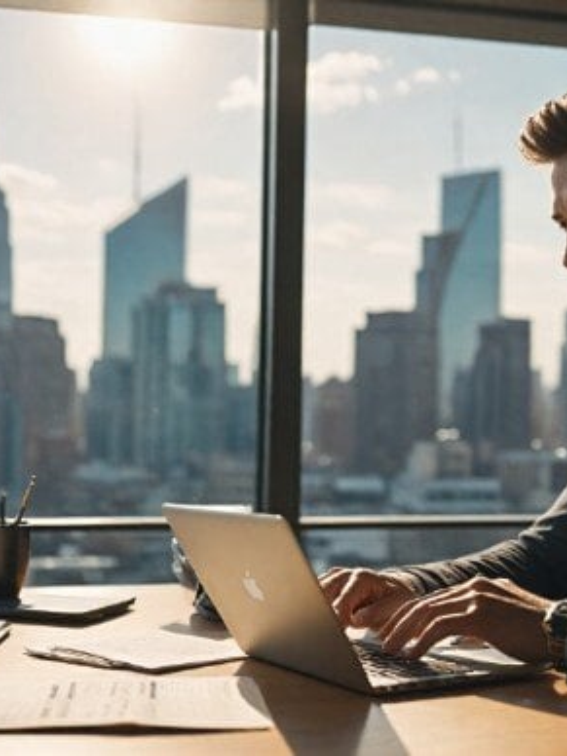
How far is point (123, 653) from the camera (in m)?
1.649
